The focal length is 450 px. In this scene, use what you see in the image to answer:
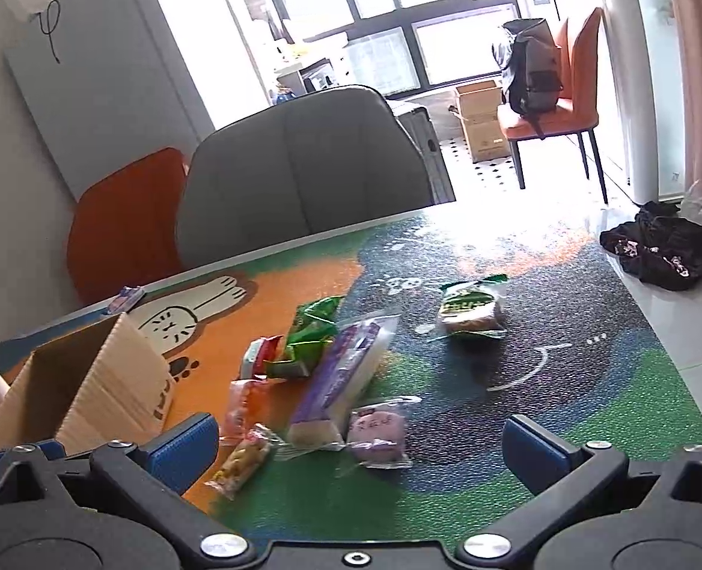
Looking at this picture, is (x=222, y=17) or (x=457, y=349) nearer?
(x=457, y=349)

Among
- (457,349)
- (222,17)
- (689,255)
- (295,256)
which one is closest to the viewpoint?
(457,349)

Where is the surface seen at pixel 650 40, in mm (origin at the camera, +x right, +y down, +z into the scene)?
(1135, -962, 1250)

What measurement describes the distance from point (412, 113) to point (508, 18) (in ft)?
7.153

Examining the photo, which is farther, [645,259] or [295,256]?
[645,259]

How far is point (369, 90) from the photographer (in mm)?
717

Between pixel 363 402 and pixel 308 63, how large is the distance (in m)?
1.872

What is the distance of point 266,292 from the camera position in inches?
21.22

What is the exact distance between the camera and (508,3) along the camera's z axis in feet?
8.315

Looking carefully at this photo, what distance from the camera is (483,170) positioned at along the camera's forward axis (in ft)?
7.953

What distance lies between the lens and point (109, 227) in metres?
1.028

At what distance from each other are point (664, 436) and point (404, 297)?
273mm

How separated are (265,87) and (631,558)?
155.6 centimetres

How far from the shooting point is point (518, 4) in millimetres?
2491

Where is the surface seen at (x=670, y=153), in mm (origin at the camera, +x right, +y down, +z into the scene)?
(1332, -575, 1480)

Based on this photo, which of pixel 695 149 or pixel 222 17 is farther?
pixel 695 149

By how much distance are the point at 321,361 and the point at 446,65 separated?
3.106m

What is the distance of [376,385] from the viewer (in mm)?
353

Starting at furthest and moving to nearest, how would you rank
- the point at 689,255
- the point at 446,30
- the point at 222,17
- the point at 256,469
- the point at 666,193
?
the point at 446,30 > the point at 666,193 > the point at 689,255 > the point at 222,17 > the point at 256,469

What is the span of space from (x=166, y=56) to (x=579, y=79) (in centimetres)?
151.2

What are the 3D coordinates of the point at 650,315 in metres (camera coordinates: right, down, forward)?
(0.985, 0.086, 1.240)

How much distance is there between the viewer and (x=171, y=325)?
0.557m

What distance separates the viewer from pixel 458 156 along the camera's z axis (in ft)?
8.917
